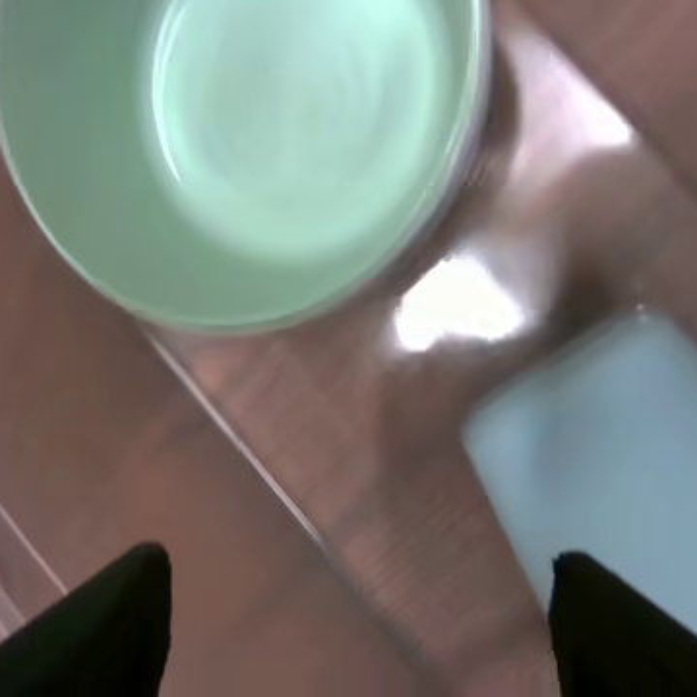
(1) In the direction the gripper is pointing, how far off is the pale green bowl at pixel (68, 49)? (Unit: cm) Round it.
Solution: The pale green bowl at pixel (68, 49) is 12 cm ahead.
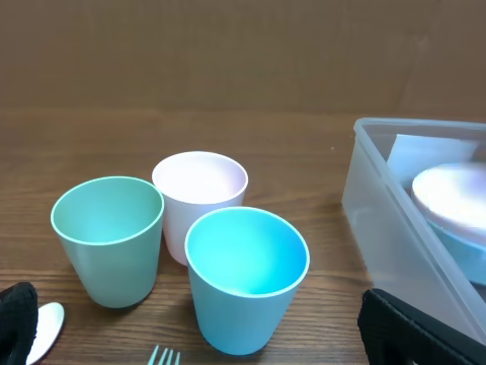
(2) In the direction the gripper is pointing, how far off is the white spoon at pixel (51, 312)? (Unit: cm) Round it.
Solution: The white spoon at pixel (51, 312) is 11 cm ahead.
